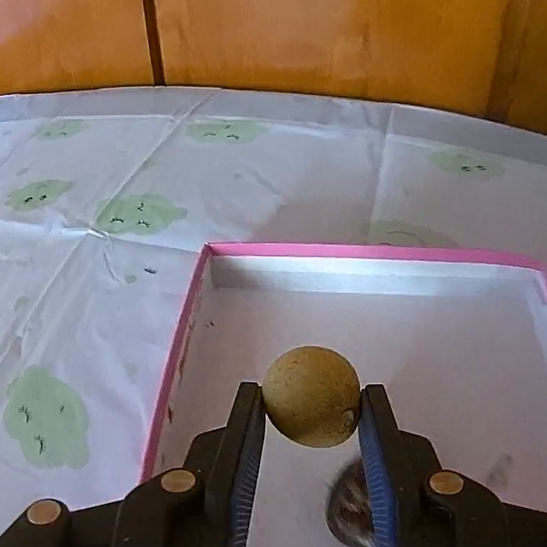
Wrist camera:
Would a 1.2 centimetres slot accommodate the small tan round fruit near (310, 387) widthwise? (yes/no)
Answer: No
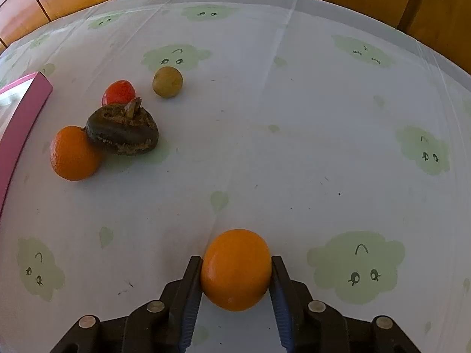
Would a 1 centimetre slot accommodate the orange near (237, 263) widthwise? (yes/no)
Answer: No
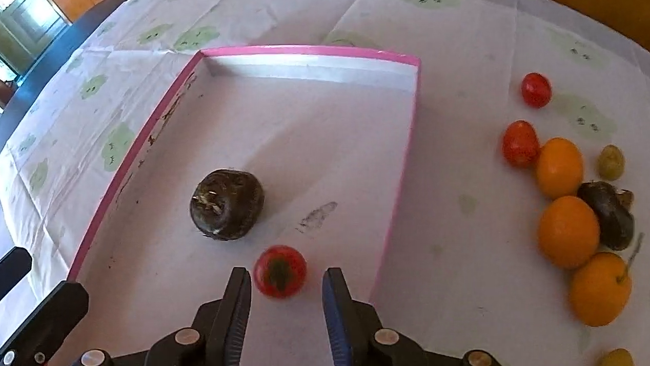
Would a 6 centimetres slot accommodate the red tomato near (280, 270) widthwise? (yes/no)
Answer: Yes
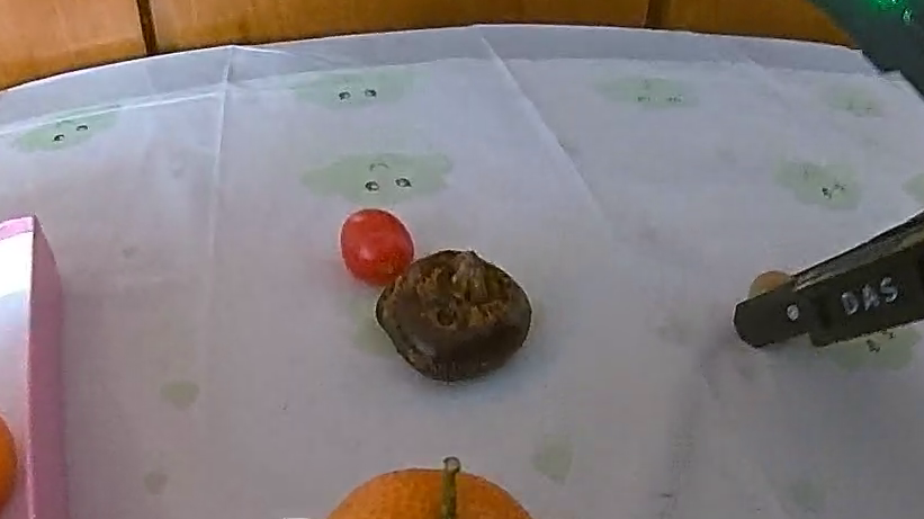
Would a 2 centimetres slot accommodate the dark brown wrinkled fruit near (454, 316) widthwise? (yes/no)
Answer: No
